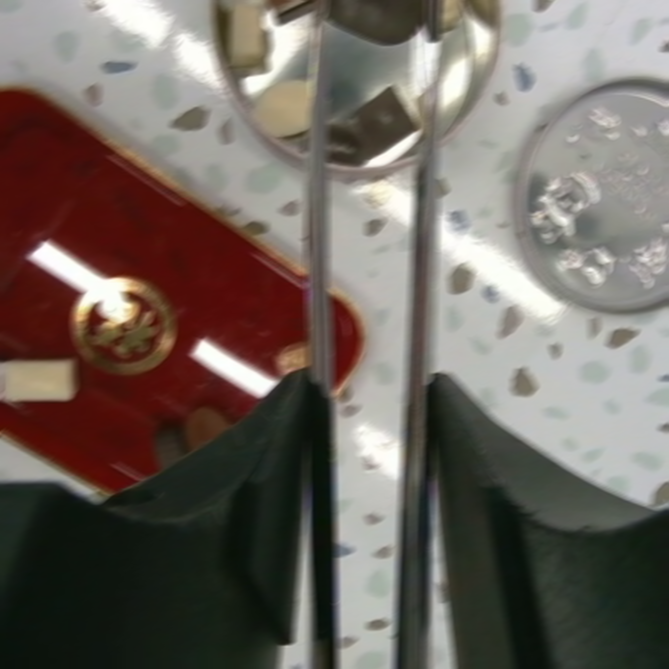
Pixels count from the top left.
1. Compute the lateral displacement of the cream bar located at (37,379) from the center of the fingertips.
18.1 cm left.
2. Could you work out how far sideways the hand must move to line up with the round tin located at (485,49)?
5.8 cm right.
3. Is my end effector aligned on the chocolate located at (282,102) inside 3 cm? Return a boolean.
False
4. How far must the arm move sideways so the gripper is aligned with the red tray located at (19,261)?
19.5 cm left.
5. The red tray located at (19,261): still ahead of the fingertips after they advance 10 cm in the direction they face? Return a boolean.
True
